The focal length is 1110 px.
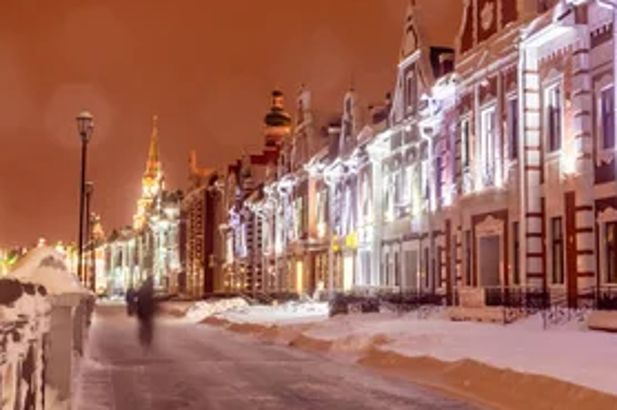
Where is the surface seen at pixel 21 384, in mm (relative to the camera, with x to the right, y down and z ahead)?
(-2101, 1314, 8385)

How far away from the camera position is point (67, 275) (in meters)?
16.0

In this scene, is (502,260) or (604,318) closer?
(604,318)

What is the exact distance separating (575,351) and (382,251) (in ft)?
103

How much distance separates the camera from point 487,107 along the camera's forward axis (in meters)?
37.7

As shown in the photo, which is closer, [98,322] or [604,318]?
[604,318]

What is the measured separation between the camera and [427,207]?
4542cm

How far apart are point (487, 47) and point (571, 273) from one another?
978cm

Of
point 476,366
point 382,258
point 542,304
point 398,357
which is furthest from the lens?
point 382,258

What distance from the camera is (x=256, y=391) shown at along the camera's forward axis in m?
18.5

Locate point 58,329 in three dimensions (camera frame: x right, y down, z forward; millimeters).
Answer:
(-2892, 1438, 13225)

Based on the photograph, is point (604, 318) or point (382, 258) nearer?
point (604, 318)

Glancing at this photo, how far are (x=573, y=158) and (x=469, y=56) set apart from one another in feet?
30.1

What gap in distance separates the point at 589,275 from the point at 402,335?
5.58m

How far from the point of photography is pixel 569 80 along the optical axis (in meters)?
31.5

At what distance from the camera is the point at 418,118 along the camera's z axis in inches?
1797

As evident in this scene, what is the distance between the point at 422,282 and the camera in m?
46.1

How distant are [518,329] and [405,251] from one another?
1968cm

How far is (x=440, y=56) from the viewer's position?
48.0 meters

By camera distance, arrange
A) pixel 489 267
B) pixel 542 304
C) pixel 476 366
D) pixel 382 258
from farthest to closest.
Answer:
pixel 382 258
pixel 489 267
pixel 542 304
pixel 476 366

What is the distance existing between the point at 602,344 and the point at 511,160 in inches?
548

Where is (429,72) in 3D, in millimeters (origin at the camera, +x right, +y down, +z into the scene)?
(5139, -5652, 46673)

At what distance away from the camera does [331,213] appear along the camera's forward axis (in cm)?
6333
